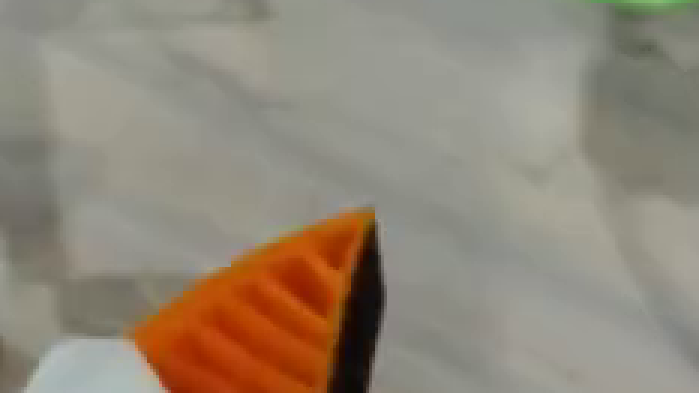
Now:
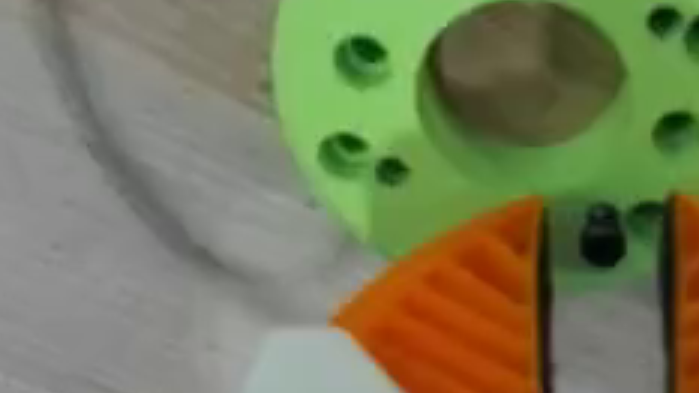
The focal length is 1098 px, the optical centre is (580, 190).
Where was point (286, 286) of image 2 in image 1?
[519, 41]
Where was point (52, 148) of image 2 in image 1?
out of view
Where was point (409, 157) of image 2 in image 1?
out of view
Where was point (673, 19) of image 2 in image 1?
out of view
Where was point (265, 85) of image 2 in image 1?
out of view
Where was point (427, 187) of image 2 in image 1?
out of view
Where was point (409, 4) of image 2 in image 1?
out of view
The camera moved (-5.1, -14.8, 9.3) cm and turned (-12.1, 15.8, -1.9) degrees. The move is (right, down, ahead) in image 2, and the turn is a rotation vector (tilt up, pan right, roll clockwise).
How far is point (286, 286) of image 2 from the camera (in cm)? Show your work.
Match in image 1: (519, 41)
Lens distortion: small
Corrected for the turn = (519, 41) rotated by (12.1, -15.8, 1.9) degrees = (199, -231)
Disparity in y = -231 - 286 = -517 px
Pixels from centre = -231 - 190 = -421 px
Depth = (focal length × move down - pixels from centre × move ahead) / disparity = (1098 × (-14.8) - (-421) × 9.3) / (-517) = (-16250.4 - (-3915.3)) / (-517) = -12335.1 / (-517) = 23.9 cm
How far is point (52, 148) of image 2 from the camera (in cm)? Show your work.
Match in image 1: out of view, so can't triangulate
Depth by eye ≈ 22.1 cm
